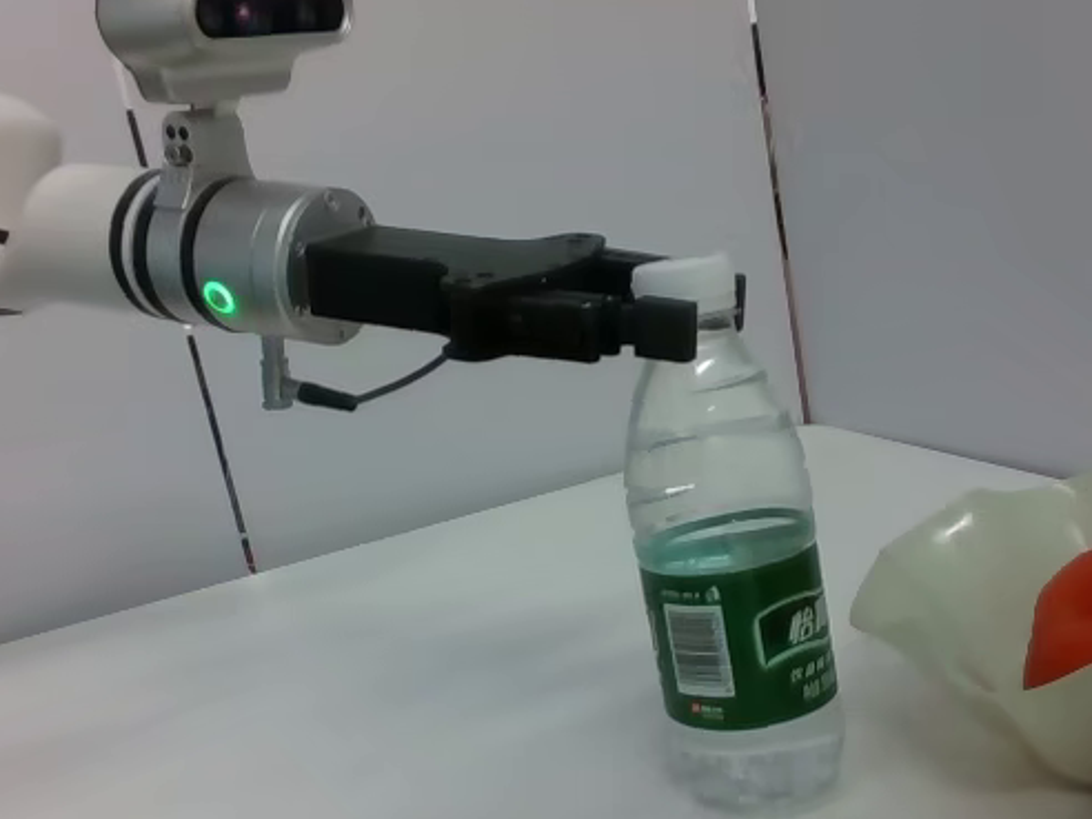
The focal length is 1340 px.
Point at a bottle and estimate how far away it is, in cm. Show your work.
Pixel: (715, 473)
Endpoints: (686, 261), (763, 810)
Size in pixels = √((763 - 686)² + (810 - 261)²) = 554 px
Real size ≈ 18.2 cm
Distance = focal length · real size / size in pixels = 1340 · 18.2 / 554 = 44.0 cm
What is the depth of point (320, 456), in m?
0.87
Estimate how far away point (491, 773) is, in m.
0.52
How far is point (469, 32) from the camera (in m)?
0.83
